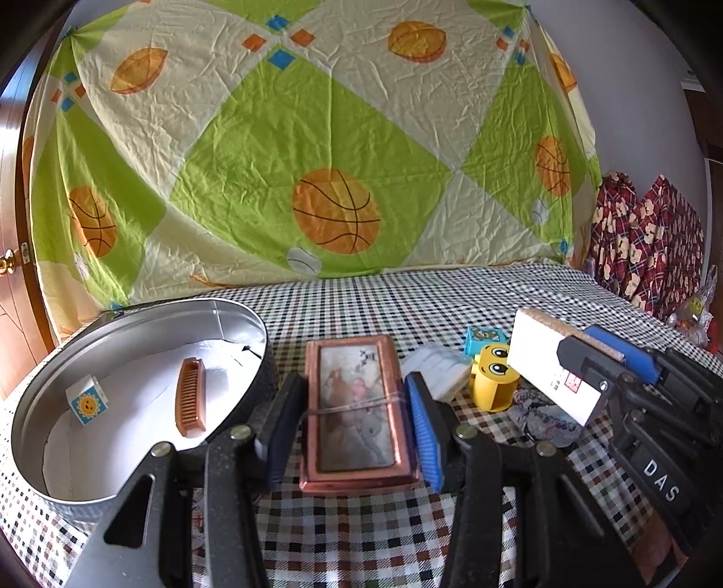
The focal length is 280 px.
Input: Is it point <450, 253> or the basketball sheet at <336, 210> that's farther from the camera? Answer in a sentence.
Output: Point <450, 253> sits farther back.
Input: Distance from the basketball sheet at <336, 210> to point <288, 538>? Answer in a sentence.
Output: That's roughly 46.1 centimetres.
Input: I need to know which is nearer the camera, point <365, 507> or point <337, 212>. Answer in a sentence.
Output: It's point <365, 507>.
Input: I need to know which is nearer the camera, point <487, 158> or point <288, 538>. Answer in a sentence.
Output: Point <288, 538> is the nearer one.
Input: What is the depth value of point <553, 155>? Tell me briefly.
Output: Maybe 46.7 centimetres.
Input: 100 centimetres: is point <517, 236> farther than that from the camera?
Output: No.
